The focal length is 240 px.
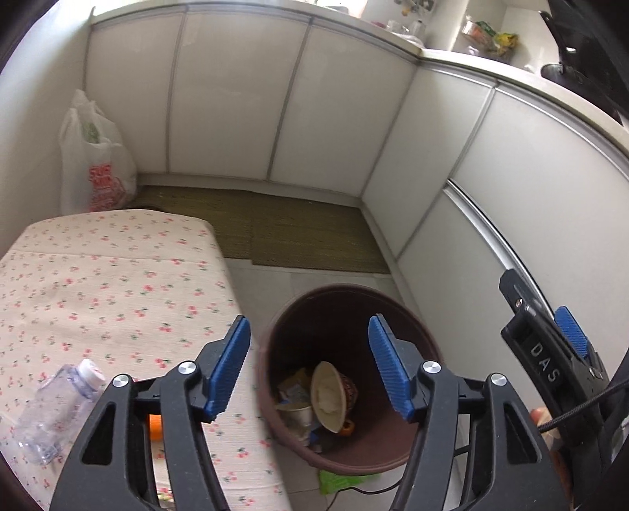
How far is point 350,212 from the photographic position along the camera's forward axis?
1.050m

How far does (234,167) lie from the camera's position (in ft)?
2.709

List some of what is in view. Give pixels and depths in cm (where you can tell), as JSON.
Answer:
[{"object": "clear plastic bottle", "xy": [51, 408]}, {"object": "green scrap", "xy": [338, 481]}, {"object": "green mat", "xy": [306, 232], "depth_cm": 87.2}, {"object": "paper cup", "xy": [298, 416]}, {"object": "brown trash bin", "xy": [409, 326], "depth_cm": 33.8}, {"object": "instant noodle bowl", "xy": [330, 397], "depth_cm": 40.9}]

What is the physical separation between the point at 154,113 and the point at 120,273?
25.92 inches

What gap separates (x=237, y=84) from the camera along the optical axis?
59.5 cm

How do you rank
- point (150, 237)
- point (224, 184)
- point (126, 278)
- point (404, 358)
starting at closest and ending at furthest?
point (404, 358)
point (126, 278)
point (150, 237)
point (224, 184)

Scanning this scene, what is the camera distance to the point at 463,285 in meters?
0.478

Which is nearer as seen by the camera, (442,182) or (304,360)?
(304,360)

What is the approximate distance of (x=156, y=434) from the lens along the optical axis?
16.0cm

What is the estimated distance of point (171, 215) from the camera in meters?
0.389

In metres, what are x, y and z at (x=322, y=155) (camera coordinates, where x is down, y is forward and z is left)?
(-0.392, 0.845, -0.048)

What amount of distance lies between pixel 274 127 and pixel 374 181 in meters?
0.435

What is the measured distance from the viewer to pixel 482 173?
1.393 feet

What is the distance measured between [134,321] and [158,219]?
20.6cm

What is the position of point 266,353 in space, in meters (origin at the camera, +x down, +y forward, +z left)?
(0.098, 0.241, 0.045)

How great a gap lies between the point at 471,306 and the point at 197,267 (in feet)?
1.796

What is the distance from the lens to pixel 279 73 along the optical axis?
0.593 meters

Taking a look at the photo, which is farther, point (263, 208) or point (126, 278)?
point (263, 208)
